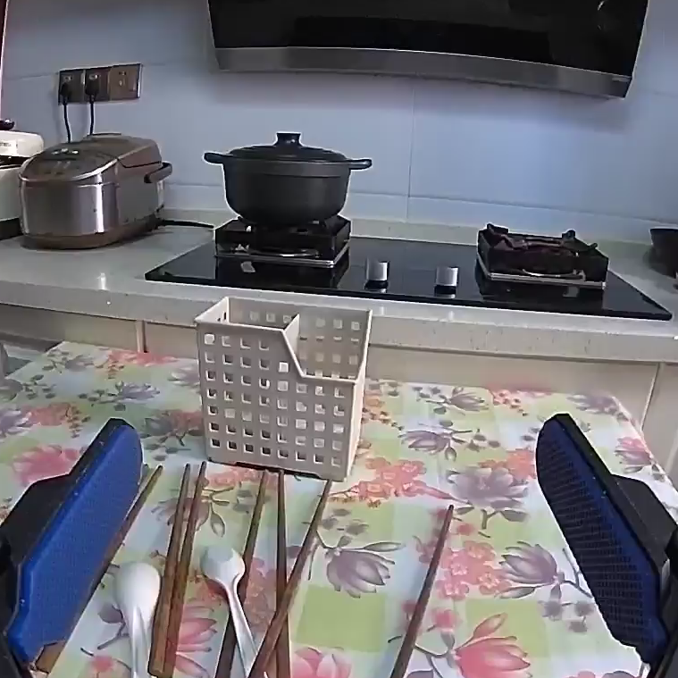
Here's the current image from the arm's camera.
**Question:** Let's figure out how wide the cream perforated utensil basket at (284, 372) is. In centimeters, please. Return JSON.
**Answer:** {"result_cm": 14.6}

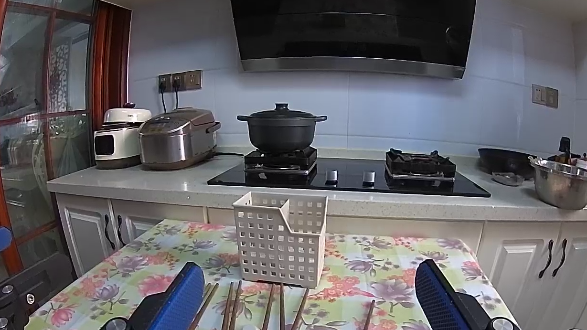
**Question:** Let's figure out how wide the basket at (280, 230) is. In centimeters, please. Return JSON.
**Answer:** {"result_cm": 14.7}

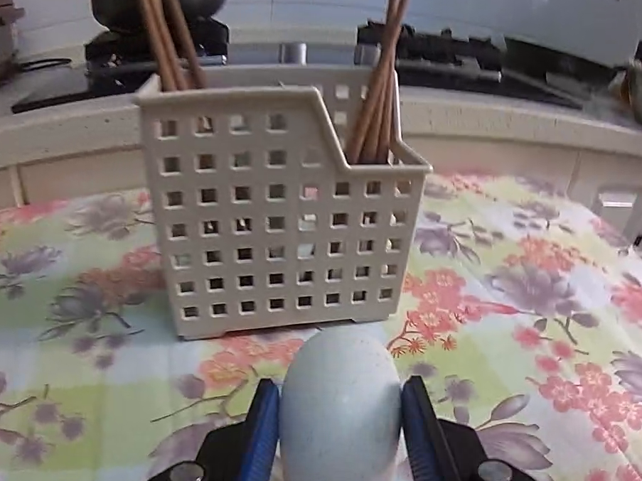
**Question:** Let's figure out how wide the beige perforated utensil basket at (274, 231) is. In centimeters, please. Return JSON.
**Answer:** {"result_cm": 13.8}

